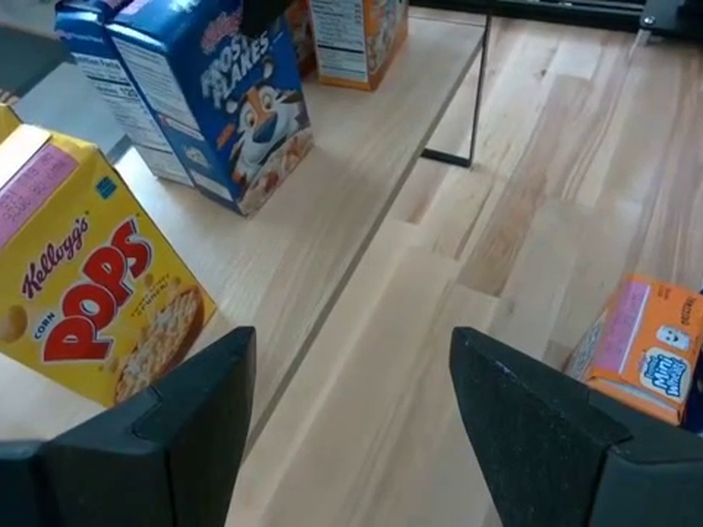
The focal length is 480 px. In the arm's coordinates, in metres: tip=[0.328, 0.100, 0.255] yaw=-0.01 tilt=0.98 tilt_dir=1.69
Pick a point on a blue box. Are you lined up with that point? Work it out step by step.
Blue box: pixel (217, 78)
Where the gripper would land if lowered straight down: (410, 516)
Gap right in the picture ≈ -0.062 m
Gap up in the picture ≈ 0.154 m
Picture right, in the arm's axes = (cos(yaw), sin(yaw)) = (cos(-0.01), sin(-0.01)) = (1.000, -0.010)
Picture up, in the arm's axes = (-sin(yaw), cos(yaw)) = (0.010, 1.000)
Move = gap right × picture right + gap up × picture up = -0.062 × (1.000, -0.010) + 0.154 × (0.010, 1.000) = (-0.060, 0.155) m
Goal = tip + move = (0.328, 0.100) + (-0.060, 0.155) = (0.268, 0.255) m
Distance to move = √((-0.060)² + 0.155²) = 0.166 m
Lined up (within 0.02 m)? 0.166 ≥ 0.02, so no
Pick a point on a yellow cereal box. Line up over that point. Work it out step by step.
Yellow cereal box: pixel (38, 262)
Where the gripper would land if lowered straight down: (410, 516)
Gap right in the picture ≈ -0.107 m
Gap up in the picture ≈ 0.046 m
Picture right, in the arm's axes = (cos(yaw), sin(yaw)) = (cos(-0.01), sin(-0.01)) = (1.000, -0.010)
Picture up, in the arm's axes = (-sin(yaw), cos(yaw)) = (0.010, 1.000)
Move = gap right × picture right + gap up × picture up = -0.107 × (1.000, -0.010) + 0.046 × (0.010, 1.000) = (-0.107, 0.047) m
Goal = tip + move = (0.328, 0.100) + (-0.107, 0.047) = (0.221, 0.147) m
Distance to move = √((-0.107)² + 0.047²) = 0.117 m
Lined up to begin with (within 0.02 m)? 0.117 ≥ 0.02, so no
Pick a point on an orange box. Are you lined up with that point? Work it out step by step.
Orange box: pixel (361, 27)
Where the gripper would land if lowered straight down: (410, 516)
Gap right in the picture ≈ 0.007 m, ignoring height (the point only appears left of the landing spot because of the viewpoint)
Gap up in the picture ≈ 0.241 m
Picture right, in the arm's axes = (cos(yaw), sin(yaw)) = (cos(-0.01), sin(-0.01)) = (1.000, -0.010)
Picture up, in the arm's axes = (-sin(yaw), cos(yaw)) = (0.010, 1.000)
Move = gap right × picture right + gap up × picture up = 0.007 × (1.000, -0.010) + 0.241 × (0.010, 1.000) = (0.009, 0.241) m
Goal = tip + move = (0.328, 0.100) + (0.009, 0.241) = (0.337, 0.341) m
Distance to move = √(0.009² + 0.241²) = 0.241 m
Lined up (within 0.02 m)? 0.241 ≥ 0.02, so no
